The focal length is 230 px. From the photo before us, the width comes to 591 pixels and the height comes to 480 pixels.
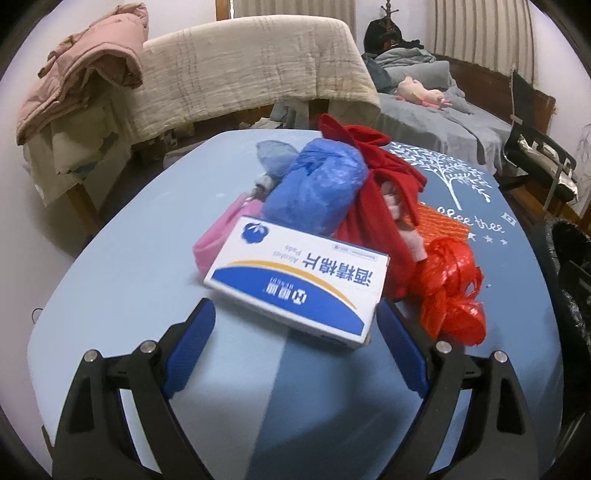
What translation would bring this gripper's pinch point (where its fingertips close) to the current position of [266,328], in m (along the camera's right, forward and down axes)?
(-0.020, 0.012, 0.022)

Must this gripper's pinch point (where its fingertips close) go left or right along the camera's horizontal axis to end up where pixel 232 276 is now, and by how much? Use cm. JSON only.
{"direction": "left", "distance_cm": 3.9}

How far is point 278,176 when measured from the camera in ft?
0.659

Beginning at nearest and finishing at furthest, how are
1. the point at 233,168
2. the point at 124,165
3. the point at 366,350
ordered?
the point at 366,350 → the point at 233,168 → the point at 124,165

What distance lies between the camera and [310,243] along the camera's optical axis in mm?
137

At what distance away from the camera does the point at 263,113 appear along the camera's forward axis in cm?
209.1

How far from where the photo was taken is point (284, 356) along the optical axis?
12.9 centimetres

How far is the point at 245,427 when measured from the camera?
0.313ft

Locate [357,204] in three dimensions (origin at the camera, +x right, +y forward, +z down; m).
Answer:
(0.045, 0.163, -0.029)

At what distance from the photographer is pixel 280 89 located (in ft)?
1.647

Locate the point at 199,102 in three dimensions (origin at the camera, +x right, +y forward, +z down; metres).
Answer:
(-0.245, 0.454, -0.352)

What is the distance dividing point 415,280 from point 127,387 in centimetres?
17.3

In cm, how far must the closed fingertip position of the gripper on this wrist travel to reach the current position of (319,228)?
5.2

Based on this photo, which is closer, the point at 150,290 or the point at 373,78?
the point at 150,290

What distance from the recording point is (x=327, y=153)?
161mm

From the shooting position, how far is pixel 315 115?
0.658 m

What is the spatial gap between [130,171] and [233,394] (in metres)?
1.861

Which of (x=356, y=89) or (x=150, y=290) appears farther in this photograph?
(x=356, y=89)

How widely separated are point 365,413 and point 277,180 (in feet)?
0.652

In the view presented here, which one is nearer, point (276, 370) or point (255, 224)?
point (276, 370)

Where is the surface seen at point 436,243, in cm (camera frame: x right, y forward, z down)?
(10.2, 14.4, 0.1)

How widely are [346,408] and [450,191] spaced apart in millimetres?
288

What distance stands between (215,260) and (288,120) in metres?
2.027

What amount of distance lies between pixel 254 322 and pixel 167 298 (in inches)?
3.05

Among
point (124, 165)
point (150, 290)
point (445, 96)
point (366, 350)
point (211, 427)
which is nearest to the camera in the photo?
point (211, 427)

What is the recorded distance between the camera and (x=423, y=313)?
0.122m

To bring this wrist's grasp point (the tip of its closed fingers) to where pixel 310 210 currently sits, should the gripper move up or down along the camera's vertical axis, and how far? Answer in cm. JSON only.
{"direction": "up", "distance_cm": 5.6}
